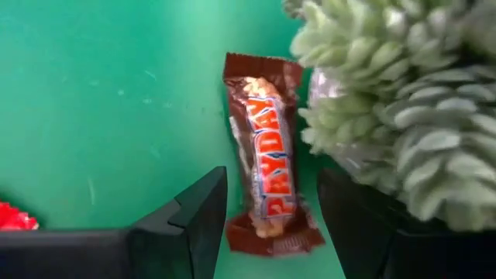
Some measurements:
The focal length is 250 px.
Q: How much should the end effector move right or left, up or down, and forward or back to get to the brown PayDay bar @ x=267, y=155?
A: Left by 0.1 centimeters, up by 0.9 centimeters, forward by 0.8 centimeters
